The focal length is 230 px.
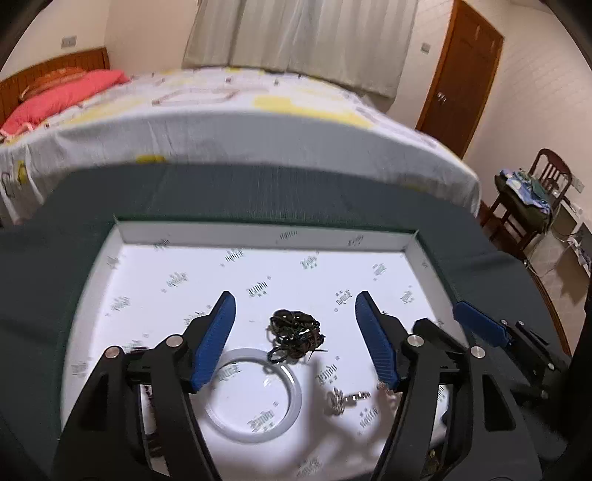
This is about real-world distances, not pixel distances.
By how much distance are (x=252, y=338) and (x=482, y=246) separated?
42.6cm

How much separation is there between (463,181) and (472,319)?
1.652 feet

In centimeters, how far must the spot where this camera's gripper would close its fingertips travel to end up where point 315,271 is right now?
8.4

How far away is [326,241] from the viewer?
0.745 feet

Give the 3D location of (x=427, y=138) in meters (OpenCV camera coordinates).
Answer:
(0.416, -0.316, 0.583)

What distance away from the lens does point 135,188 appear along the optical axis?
28.4cm

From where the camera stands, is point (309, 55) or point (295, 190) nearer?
point (295, 190)

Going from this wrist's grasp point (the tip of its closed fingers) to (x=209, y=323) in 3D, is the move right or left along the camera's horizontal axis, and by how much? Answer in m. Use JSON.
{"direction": "left", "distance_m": 0.037}

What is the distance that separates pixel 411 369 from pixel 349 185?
35.8 centimetres

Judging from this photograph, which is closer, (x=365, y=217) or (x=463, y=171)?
(x=365, y=217)

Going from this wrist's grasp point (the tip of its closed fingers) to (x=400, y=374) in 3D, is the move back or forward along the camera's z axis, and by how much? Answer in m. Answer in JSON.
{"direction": "back", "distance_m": 0.069}

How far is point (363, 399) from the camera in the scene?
5.21 inches

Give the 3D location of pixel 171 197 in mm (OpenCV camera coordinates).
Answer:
(-174, -58, 282)

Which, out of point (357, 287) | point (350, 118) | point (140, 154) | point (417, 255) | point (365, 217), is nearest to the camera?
point (357, 287)

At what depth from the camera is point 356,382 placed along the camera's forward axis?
0.14m

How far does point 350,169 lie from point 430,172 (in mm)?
204

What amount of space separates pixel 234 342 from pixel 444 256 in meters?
0.29

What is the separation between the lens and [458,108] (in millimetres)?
1541

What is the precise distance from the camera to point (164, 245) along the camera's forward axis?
0.649 ft

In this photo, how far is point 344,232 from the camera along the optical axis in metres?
0.22

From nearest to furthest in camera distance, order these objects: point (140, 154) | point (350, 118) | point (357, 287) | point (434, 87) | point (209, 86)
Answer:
1. point (357, 287)
2. point (140, 154)
3. point (350, 118)
4. point (209, 86)
5. point (434, 87)

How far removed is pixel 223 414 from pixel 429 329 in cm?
14.1

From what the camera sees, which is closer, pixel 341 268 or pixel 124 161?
pixel 341 268

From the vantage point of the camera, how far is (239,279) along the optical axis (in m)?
0.19

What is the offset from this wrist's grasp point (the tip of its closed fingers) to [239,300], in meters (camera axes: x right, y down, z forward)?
(-0.045, 0.015, 0.046)

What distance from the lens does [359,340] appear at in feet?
0.55

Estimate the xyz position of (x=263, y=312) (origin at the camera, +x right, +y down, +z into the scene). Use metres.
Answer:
(-0.026, 0.058, 0.174)
